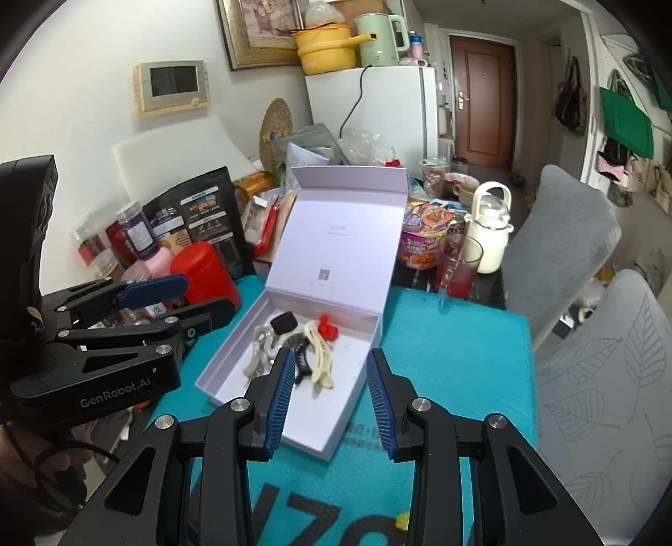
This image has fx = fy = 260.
the spot at (239, 381) depth: 16 inches
far object the spot at (330, 229) vs the spot at (269, 408): the spot at (330, 229)
distance camera to the spot at (365, 98): 31 inches
front-most of the spot at (525, 161), the spot at (224, 255): the spot at (224, 255)
distance between the spot at (210, 227) and the spot at (525, 161): 142 inches
the spot at (210, 227) camera range: 19 inches
